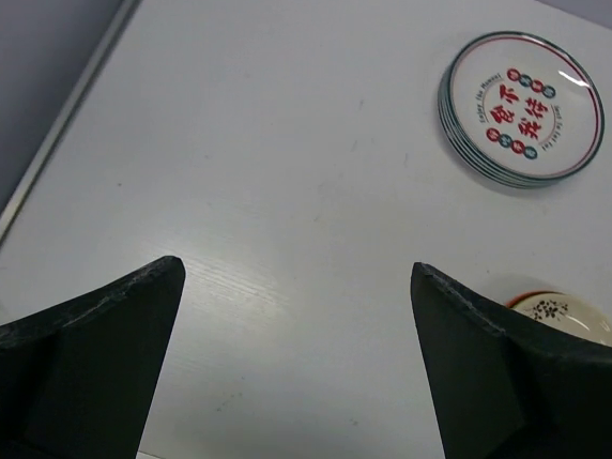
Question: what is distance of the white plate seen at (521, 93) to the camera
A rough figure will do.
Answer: 51 cm

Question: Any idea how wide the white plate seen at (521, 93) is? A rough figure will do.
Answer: 20 cm

